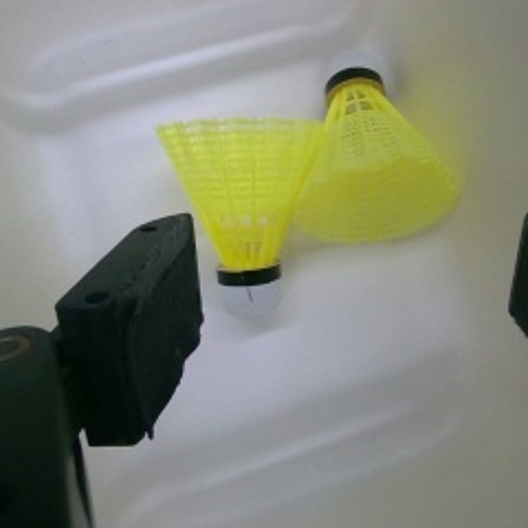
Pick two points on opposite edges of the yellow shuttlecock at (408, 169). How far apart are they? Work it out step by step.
Actual size ≈ 5.7 cm
Opposite edges: (323, 149), (458, 181)
Size in pixels = √((458 − 323)² + (181 − 149)²) = 139 px
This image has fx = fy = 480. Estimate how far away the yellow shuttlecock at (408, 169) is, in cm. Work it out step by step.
Depth = focal length × actual size ÷ size in pixels = 480 × 5.7 ÷ 139 = 19.7 cm
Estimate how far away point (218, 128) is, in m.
0.17
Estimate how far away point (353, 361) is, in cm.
21.5
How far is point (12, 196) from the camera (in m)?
0.21
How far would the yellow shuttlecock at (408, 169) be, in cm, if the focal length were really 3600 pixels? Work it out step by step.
Depth = focal length × actual size ÷ size in pixels = 3600 × 5.7 ÷ 139 = 147.6 cm
